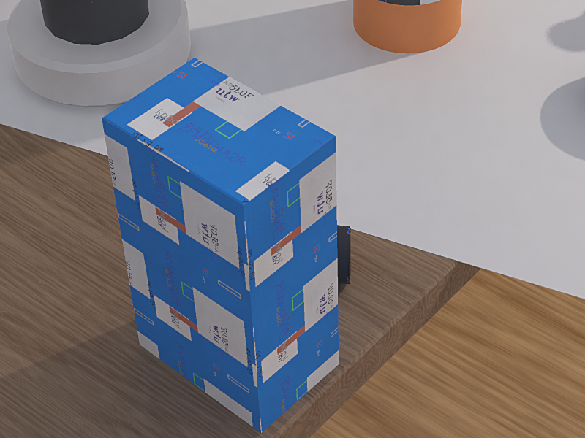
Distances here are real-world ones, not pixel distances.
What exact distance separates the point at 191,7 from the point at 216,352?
1.211 feet

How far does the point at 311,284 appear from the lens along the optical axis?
0.67 meters

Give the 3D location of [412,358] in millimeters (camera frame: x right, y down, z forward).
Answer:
(144, 168, 1639)

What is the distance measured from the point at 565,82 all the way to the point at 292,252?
33.8 centimetres

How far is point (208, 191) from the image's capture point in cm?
60.5

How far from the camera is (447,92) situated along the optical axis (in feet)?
2.96

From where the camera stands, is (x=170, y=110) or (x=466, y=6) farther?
(x=466, y=6)

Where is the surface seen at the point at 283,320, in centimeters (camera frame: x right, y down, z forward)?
(-0.4, 5.0, 66.5)

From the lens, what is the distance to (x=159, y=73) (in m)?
0.90

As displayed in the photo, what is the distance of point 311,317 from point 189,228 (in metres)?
0.09

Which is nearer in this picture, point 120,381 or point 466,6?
point 120,381

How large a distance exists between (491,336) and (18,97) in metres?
0.89

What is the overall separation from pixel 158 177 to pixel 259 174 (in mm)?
54

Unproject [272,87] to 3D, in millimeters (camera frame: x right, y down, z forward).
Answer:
(-14, -88, 911)

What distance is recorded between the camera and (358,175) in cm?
84.5

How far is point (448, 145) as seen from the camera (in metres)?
0.86

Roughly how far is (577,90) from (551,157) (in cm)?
7.1

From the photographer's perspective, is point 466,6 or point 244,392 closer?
point 244,392

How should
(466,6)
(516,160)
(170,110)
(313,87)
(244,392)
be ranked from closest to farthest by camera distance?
(170,110), (244,392), (516,160), (313,87), (466,6)

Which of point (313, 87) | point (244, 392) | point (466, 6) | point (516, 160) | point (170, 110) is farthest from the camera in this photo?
point (466, 6)

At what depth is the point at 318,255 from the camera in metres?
0.66

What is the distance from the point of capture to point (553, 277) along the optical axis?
30.60 inches

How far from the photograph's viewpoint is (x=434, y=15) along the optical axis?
36.07 inches
